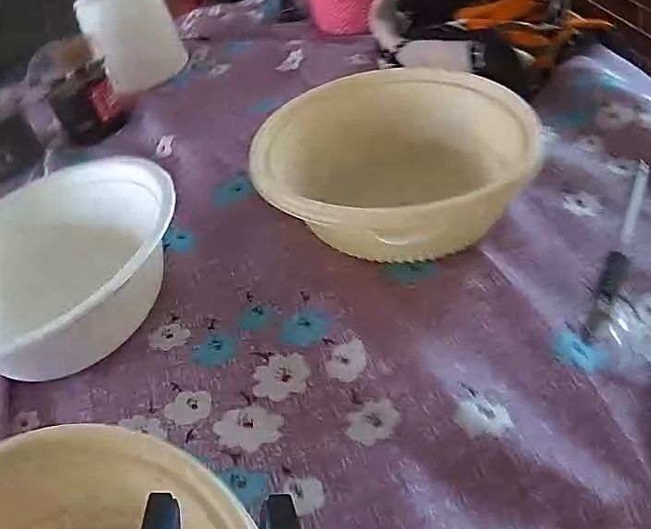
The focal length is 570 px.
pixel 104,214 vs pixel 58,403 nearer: pixel 58,403
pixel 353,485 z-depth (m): 0.193
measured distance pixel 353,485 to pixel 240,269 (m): 0.137
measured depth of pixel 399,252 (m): 0.264
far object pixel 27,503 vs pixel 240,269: pixel 240,269
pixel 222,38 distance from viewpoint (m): 0.580
